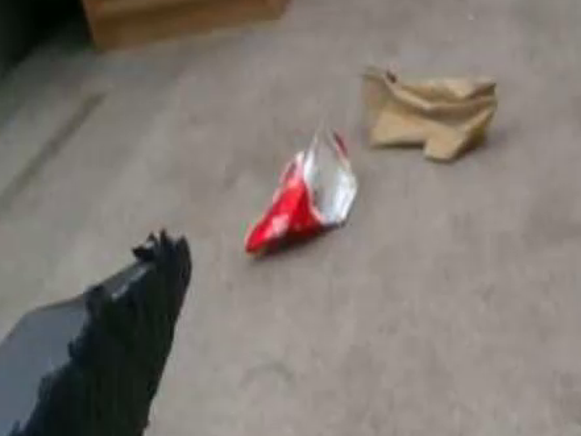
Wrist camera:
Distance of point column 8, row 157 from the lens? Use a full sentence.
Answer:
Point column 8, row 157 has a depth from the camera of 112.6cm.
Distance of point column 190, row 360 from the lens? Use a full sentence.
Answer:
Point column 190, row 360 has a depth from the camera of 61.9cm.
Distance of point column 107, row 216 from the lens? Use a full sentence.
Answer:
Point column 107, row 216 has a depth from the camera of 87.8cm.
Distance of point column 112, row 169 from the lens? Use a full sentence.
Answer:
Point column 112, row 169 has a depth from the camera of 98.5cm.
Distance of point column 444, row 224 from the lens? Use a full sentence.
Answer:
Point column 444, row 224 has a depth from the camera of 65.5cm.
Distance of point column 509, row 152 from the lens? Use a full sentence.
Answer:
Point column 509, row 152 has a depth from the camera of 72.7cm.
